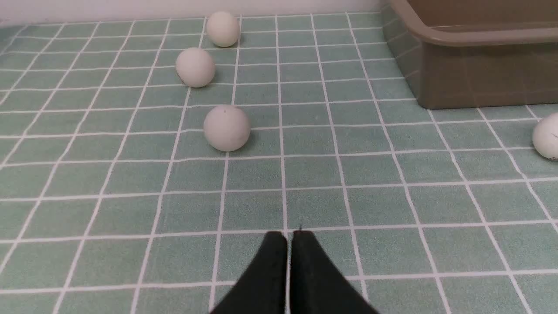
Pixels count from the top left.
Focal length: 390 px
> Where along the depth axis is the surface at column 400, row 218, counting from the camera, in centimetres?
28.7 centimetres
> I need to know: is the surface at column 230, row 170 over 50 centimetres from the camera? Yes or no?
no
> Which of the surface at column 58, row 291 and the surface at column 244, row 102 is at the greater distance from the camera?
the surface at column 244, row 102
> How far away from the viewer does the surface at column 62, row 286 sit, in centimetres?
24.9 centimetres
